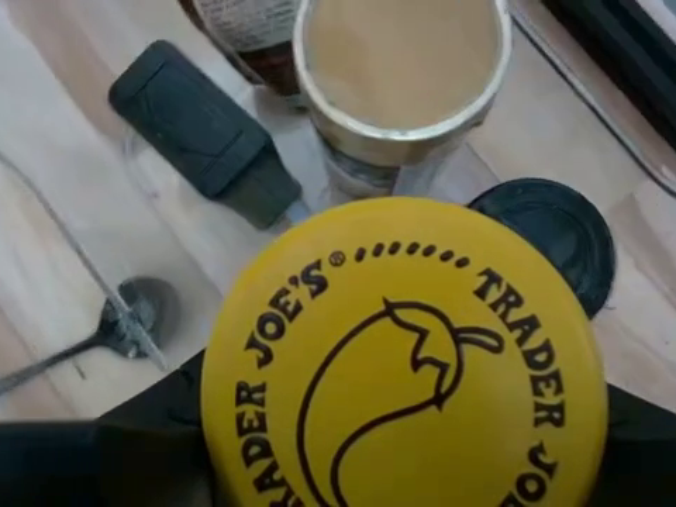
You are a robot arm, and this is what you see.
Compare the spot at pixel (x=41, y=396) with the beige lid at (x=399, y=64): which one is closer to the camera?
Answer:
beige lid at (x=399, y=64)
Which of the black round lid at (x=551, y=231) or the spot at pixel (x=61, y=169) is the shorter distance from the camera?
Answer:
black round lid at (x=551, y=231)
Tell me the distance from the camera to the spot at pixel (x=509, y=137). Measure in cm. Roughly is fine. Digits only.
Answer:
23
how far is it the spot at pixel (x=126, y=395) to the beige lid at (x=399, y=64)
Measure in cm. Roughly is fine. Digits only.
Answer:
21
